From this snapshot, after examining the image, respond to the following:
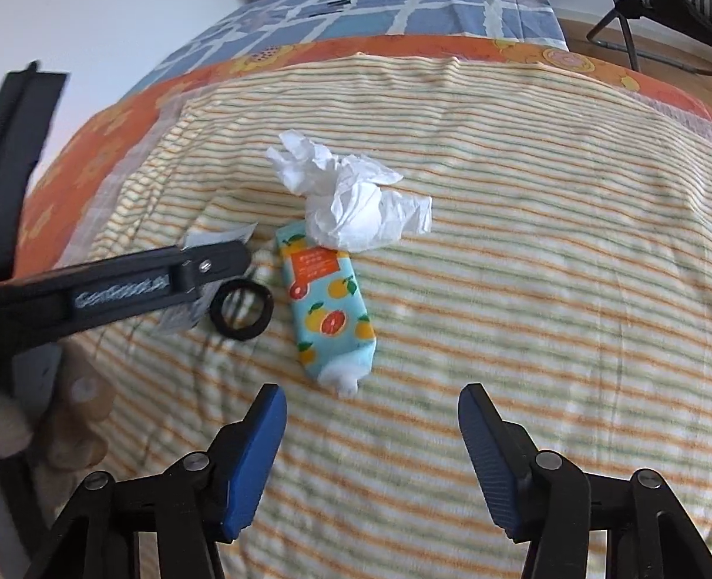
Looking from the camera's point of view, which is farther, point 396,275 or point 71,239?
point 71,239

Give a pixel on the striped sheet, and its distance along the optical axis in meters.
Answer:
[556, 318], 0.150 meters

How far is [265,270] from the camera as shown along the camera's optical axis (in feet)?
0.65

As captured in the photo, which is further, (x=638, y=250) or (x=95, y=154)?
(x=95, y=154)

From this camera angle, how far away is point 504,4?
43.8 cm

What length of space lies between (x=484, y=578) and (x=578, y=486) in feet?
0.28

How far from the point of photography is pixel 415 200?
170mm

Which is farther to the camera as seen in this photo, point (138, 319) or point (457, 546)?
point (138, 319)

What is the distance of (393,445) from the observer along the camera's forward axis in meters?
0.14

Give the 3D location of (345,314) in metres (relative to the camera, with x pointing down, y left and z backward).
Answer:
(0.012, 0.005, -0.166)

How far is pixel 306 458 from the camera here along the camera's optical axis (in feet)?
0.47

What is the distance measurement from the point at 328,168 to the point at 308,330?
0.08m

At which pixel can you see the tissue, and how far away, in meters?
(351, 200), 0.166 meters

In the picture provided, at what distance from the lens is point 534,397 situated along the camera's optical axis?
13.6 cm

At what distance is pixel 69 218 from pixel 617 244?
55.5 centimetres

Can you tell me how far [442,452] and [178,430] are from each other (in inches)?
5.20

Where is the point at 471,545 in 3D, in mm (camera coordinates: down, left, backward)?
(101, -45, -112)

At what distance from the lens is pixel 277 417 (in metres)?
0.11

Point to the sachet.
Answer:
(224, 235)

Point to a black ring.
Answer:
(239, 310)

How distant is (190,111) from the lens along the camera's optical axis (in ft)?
1.14
